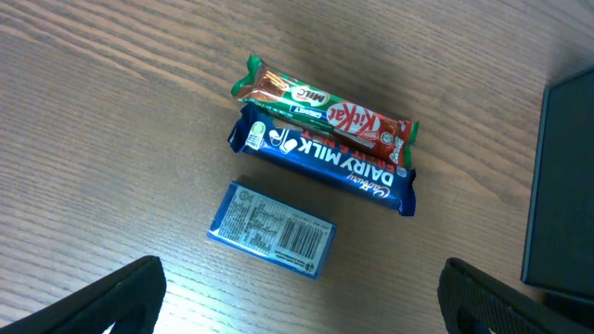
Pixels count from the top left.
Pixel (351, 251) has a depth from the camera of 0.223 meters.
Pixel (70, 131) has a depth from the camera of 0.208 meters.
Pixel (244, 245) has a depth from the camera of 0.190 meters.
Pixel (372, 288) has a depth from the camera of 0.220 meters.
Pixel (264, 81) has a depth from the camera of 0.216 meters.
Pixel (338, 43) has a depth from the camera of 0.253 meters.
